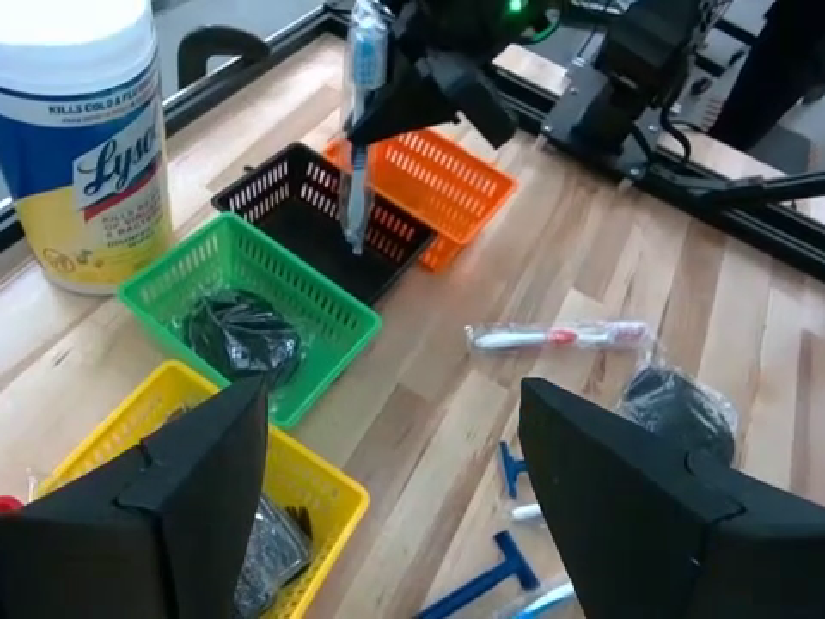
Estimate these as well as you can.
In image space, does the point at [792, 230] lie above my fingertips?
yes
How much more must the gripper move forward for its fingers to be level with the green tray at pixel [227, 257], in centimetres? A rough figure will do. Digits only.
35
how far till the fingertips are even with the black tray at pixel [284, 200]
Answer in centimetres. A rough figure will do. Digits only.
44
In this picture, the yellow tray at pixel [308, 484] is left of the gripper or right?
left
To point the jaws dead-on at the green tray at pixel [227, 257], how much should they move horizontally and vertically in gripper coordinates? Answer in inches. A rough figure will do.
left by 4, down by 2
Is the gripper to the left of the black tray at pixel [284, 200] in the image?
no
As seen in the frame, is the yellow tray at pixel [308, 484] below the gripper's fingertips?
yes
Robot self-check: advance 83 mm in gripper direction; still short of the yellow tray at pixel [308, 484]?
yes
